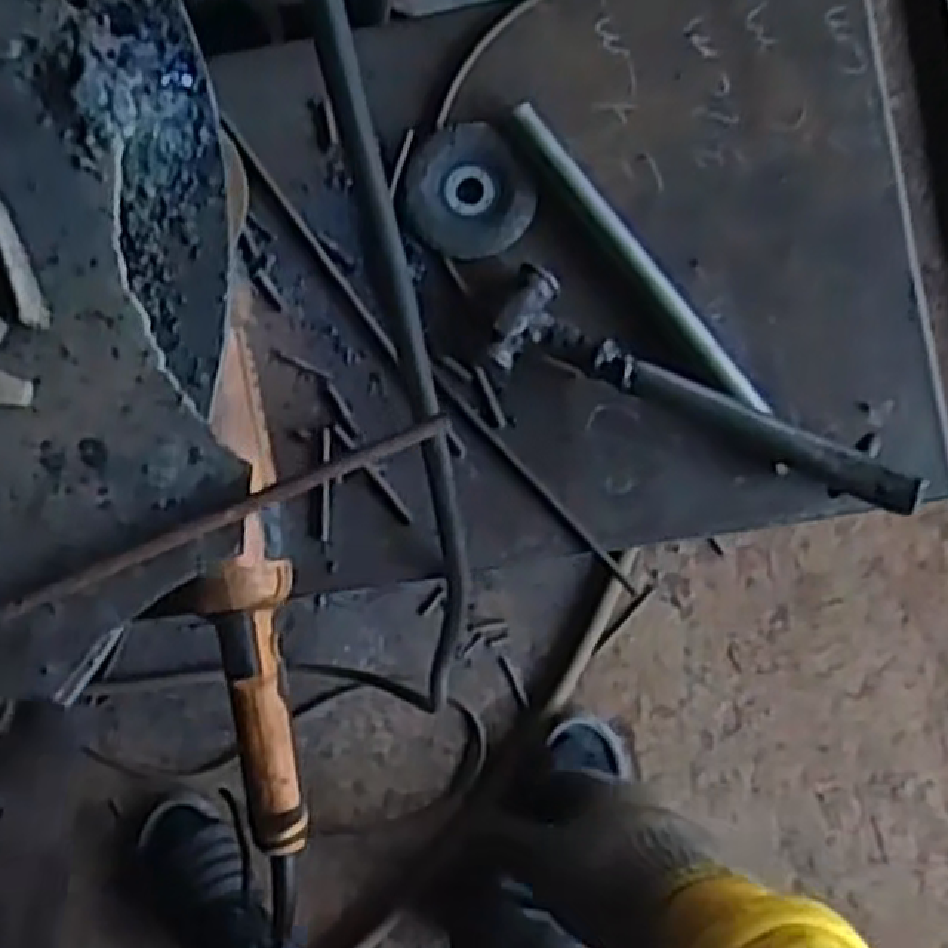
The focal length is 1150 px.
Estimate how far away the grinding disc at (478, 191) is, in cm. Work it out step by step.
Endpoints: (470, 122), (470, 261)
True span: about 7.9 cm
Span in the image = 261 - 122 = 139 px
Distance from the camera = focal length * true span / span in the image = 1150 * 7.9 / 139 = 65.4 cm
